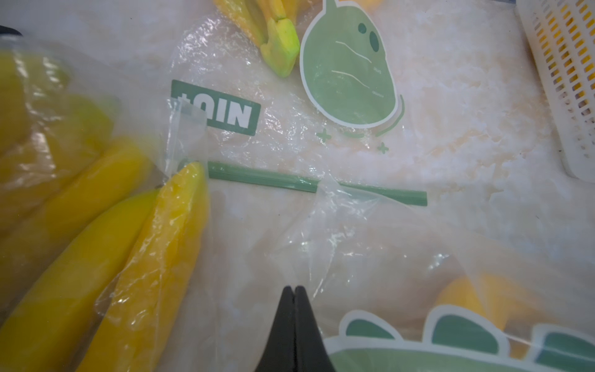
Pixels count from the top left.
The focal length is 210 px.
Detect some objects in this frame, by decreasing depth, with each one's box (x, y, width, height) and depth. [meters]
clear plastic bag: [162, 7, 254, 181], 0.193 m
yellow banana: [214, 0, 86, 77], 0.178 m
yellow fruit: [77, 163, 132, 209], 0.098 m

